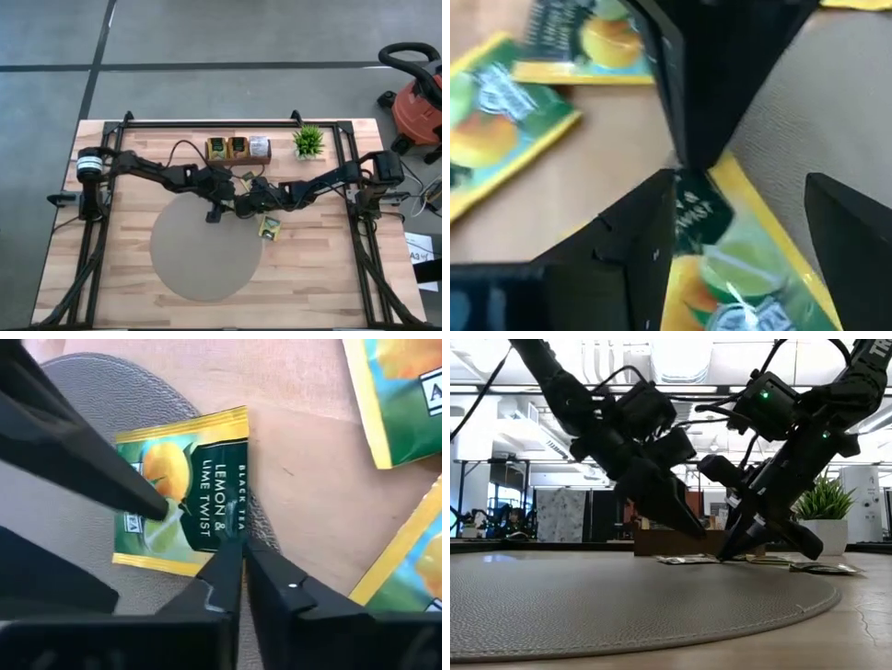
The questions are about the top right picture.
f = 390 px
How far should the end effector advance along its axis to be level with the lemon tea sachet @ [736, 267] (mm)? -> About 7 mm.
